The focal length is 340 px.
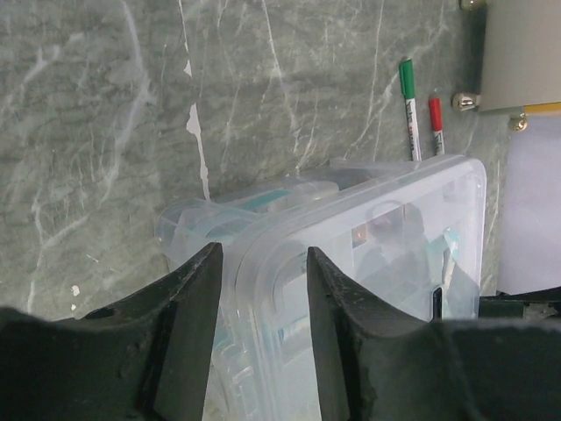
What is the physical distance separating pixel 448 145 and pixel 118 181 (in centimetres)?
43.3

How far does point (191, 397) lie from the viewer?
0.103 meters

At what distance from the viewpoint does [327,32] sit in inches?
12.23

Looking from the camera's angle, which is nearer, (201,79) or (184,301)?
(184,301)

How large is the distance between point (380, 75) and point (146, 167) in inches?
10.46

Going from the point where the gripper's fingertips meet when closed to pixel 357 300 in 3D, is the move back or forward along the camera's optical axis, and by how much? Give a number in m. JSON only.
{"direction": "back", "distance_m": 0.061}

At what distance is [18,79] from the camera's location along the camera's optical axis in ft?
0.599

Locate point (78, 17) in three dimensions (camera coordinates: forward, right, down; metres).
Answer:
(0.194, -0.115, -0.112)

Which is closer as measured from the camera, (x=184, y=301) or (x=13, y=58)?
(x=184, y=301)

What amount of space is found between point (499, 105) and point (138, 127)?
407mm

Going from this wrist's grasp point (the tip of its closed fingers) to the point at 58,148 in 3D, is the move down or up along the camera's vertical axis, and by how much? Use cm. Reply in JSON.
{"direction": "up", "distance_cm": 5.6}

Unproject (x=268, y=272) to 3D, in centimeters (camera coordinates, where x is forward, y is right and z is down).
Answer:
(15.7, -0.5, 2.7)

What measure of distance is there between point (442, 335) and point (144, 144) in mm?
227

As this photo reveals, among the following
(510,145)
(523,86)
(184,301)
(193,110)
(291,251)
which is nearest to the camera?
(184,301)

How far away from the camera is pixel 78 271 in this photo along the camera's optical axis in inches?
8.49

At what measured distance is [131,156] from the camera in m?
0.224

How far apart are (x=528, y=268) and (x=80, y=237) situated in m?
0.802

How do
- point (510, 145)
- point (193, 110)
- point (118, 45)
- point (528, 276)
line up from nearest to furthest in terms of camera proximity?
point (118, 45)
point (193, 110)
point (510, 145)
point (528, 276)

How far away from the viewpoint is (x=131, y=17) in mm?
211

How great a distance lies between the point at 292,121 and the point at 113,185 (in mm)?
157

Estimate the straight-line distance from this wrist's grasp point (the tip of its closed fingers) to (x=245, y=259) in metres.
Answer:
0.019

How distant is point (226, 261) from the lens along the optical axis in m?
0.163

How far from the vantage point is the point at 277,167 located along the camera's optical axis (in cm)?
30.0

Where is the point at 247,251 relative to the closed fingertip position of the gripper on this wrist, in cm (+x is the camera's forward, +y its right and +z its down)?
(1.0, -1.6, -0.1)

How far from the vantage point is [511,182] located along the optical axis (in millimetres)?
660

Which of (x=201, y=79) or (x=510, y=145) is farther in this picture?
(x=510, y=145)

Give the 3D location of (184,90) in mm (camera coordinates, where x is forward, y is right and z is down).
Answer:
(239, -66, -85)
